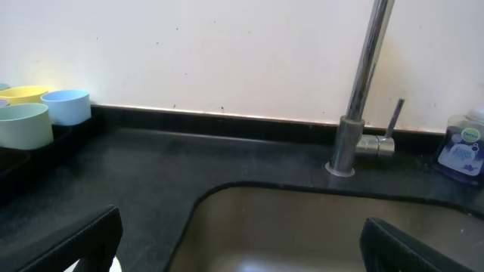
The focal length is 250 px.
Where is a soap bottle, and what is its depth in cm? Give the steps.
Position in the image: (459, 156)
Opposite edges: (458, 115), (458, 180)
Apparent span = 180 − 115 = 65 px
True span ≈ 11.2 cm
Distance from the camera = focal length × true span / apparent span = 250 × 11.2 / 65 = 43.1 cm
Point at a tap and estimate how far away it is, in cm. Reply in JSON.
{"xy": [353, 143], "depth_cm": 38.4}
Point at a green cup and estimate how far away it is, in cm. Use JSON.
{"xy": [26, 127], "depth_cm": 36.8}
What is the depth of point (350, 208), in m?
0.375
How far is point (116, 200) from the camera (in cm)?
33.5
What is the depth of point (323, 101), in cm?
47.9
